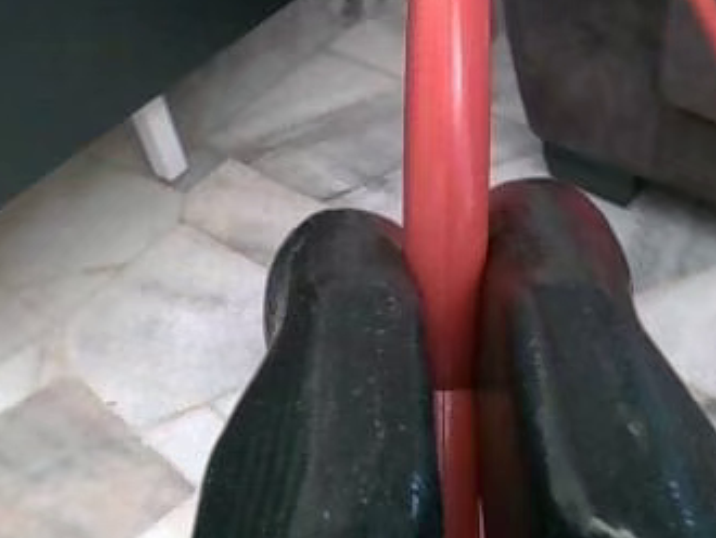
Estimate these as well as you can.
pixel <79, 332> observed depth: 113.1 cm
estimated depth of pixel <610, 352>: 6.7 cm
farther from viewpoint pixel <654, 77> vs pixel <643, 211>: pixel <643, 211>
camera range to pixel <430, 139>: 9.0 cm
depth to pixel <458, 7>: 8.9 cm
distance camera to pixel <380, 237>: 9.0 cm
